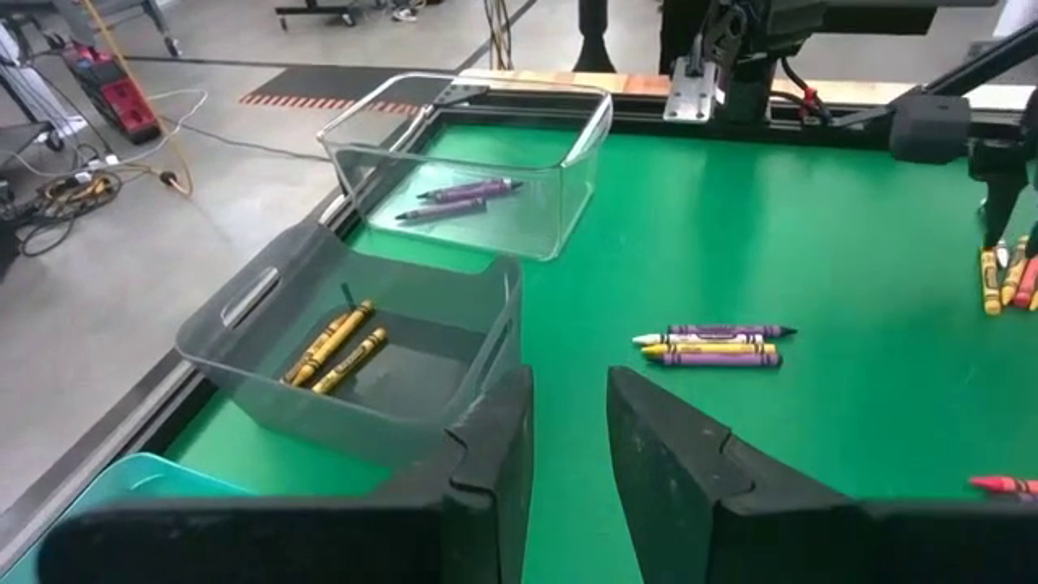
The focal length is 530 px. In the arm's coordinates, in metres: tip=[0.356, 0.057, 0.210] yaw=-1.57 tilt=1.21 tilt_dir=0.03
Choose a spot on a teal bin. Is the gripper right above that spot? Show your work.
Teal bin: at (141, 477)
Spot straight below the gripper: below the picture
Gap right in the picture ≈ -0.235 m
Gap up in the picture ≈ 0.081 m
Picture right, in the arm's axes = (cos(yaw), sin(yaw)) = (cos(-1.57), sin(-1.57)) = (0.001, -1.000)
Picture up, in the arm's axes = (-sin(yaw), cos(yaw)) = (1.000, 0.001)
Move = gap right * picture right + gap up * picture up = -0.235 * (0.001, -1.000) + 0.081 * (1.000, 0.001) = (0.081, 0.235) m
New position = tip + move = (0.356, 0.057) + (0.081, 0.235) = (0.437, 0.292) m
Distance to move = sqrt(0.081^2 + 0.235^2) = 0.249 m
Lined up (within 0.02 m)? 0.249 >= 0.02, so no
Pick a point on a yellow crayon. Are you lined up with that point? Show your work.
Yellow crayon: at (377, 338)
Spot straight below the gripper: below the picture
Gap right in the picture ≈ -0.140 m
Gap up in the picture ≈ 0.216 m
Picture right, in the arm's axes = (cos(yaw), sin(yaw)) = (cos(-1.57), sin(-1.57)) = (0.001, -1.000)
Picture up, in the arm's axes = (-sin(yaw), cos(yaw)) = (1.000, 0.001)
Move = gap right * picture right + gap up * picture up = -0.140 * (0.001, -1.000) + 0.216 * (1.000, 0.001) = (0.216, 0.140) m
New position = tip + move = (0.356, 0.057) + (0.216, 0.140) = (0.572, 0.197) m
Distance to move = sqrt(0.216^2 + 0.140^2) = 0.257 m
Lined up (within 0.02 m)? 0.257 >= 0.02, so no
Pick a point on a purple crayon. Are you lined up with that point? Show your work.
Purple crayon: at (495, 187)
Spot straight below the gripper: below the picture
Gap right in the picture ≈ -0.043 m
Gap up in the picture ≈ 0.307 m
Picture right, in the arm's axes = (cos(yaw), sin(yaw)) = (cos(-1.57), sin(-1.57)) = (0.001, -1.000)
Picture up, in the arm's axes = (-sin(yaw), cos(yaw)) = (1.000, 0.001)
Move = gap right * picture right + gap up * picture up = -0.043 * (0.001, -1.000) + 0.307 * (1.000, 0.001) = (0.307, 0.043) m
New position = tip + move = (0.356, 0.057) + (0.307, 0.043) = (0.663, 0.100) m
Distance to move = sqrt(0.307^2 + 0.043^2) = 0.310 m
Lined up (within 0.02 m)? 0.310 >= 0.02, so no
